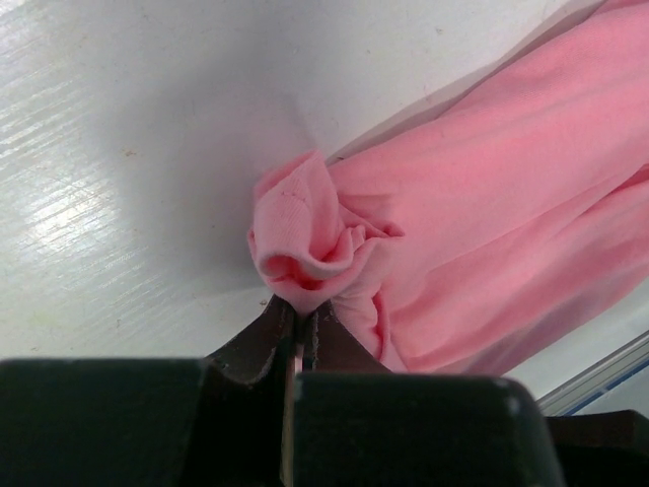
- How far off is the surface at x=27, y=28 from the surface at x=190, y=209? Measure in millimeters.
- In the real scene, the surface at x=190, y=209 and the surface at x=27, y=28 are separated by 57 mm, point to point.
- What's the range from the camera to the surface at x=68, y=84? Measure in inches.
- The surface at x=68, y=84 has a depth from the camera of 4 in.
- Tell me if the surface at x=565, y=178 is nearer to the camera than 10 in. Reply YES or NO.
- YES.
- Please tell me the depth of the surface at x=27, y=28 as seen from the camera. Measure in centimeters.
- The surface at x=27, y=28 is at a depth of 8 cm.
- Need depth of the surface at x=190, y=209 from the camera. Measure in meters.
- In camera coordinates, the surface at x=190, y=209 has a depth of 0.12 m.
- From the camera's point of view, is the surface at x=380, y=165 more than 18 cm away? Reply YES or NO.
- NO.
